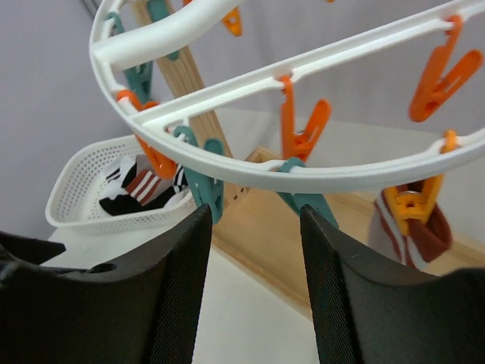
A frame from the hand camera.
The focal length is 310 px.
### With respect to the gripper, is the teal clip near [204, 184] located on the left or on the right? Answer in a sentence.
To bring the tool in line with the teal clip near [204, 184], nudge it left.

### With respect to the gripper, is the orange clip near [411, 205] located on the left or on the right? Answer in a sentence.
To bring the tool in line with the orange clip near [411, 205], nudge it right.

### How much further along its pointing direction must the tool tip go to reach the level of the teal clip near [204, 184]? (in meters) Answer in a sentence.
Along where the gripper points, the separation between its tips and the teal clip near [204, 184] is 0.034 m.

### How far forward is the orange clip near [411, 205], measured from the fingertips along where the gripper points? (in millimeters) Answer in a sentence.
Along the tool axis, the orange clip near [411, 205] sits beyond the tool tip by 17 mm.

